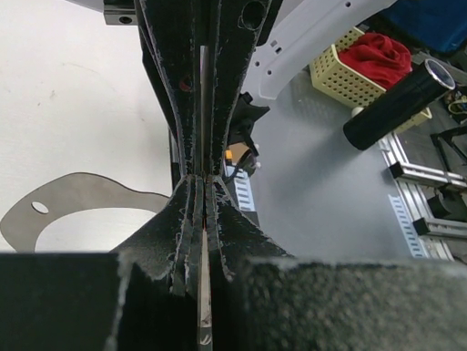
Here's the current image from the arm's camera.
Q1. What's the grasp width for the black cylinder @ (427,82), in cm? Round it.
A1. 6 centimeters

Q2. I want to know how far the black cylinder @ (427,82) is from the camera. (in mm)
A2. 685 millimeters

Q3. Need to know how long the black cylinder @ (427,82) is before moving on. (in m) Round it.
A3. 0.22 meters

